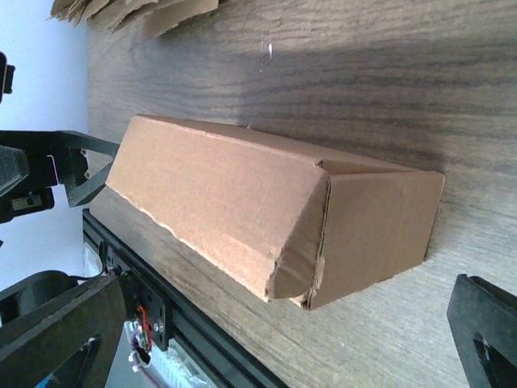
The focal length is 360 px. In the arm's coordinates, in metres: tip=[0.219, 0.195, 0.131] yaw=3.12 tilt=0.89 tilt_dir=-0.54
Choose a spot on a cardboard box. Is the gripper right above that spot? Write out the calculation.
Cardboard box: pixel (308, 222)
Where the gripper would land: (467, 229)
Offset right in the picture ≈ -0.015 m
Offset up in the picture ≈ 0.015 m
Picture right, in the arm's axes = (cos(yaw), sin(yaw)) = (cos(3.12), sin(3.12)) = (-1.000, 0.022)
Picture up, in the arm's axes = (-sin(yaw), cos(yaw)) = (-0.022, -1.000)
Move = offset right × picture right + offset up × picture up = -0.015 × (-1.000, 0.022) + 0.015 × (-0.022, -1.000) = (0.015, -0.015) m
New position = tip + move = (0.219, 0.195) + (0.015, -0.015) = (0.234, 0.180) m
Distance to move = √(0.015² + (-0.015)²) = 0.021 m
Lined up (within 0.02 m)? 0.021 ≥ 0.02, so no
